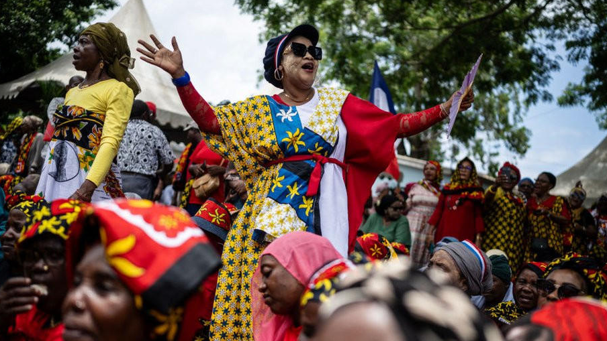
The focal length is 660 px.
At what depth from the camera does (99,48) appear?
4.34 m

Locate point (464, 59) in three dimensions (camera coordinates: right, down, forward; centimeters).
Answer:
(289, -198, 1177)

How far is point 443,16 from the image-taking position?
1247 centimetres

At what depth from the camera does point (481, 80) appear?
12444mm

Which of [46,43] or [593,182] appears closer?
[46,43]

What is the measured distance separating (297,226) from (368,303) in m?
2.70

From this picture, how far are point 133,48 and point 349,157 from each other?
8790 millimetres

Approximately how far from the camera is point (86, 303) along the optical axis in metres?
1.75

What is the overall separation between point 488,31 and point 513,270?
455 centimetres

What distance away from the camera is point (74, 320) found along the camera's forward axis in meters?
1.74

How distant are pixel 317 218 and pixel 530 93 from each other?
967cm

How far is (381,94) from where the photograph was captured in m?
13.1

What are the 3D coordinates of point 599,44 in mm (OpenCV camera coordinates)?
(4716, -2013, 10481)

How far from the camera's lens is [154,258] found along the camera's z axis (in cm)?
174

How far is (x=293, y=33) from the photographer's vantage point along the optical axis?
456 centimetres

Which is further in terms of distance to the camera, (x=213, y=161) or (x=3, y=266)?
(x=213, y=161)

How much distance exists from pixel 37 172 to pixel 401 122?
3.98 metres

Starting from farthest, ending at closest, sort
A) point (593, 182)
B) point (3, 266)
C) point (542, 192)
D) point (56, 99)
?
point (593, 182)
point (542, 192)
point (56, 99)
point (3, 266)

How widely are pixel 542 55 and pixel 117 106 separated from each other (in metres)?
10.00

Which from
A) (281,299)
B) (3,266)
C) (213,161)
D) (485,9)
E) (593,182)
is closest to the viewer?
(281,299)

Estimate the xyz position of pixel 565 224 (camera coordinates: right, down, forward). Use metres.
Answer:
(3.80, 0.78, 9.54)

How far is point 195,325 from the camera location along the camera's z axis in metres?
2.03

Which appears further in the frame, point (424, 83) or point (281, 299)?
point (424, 83)
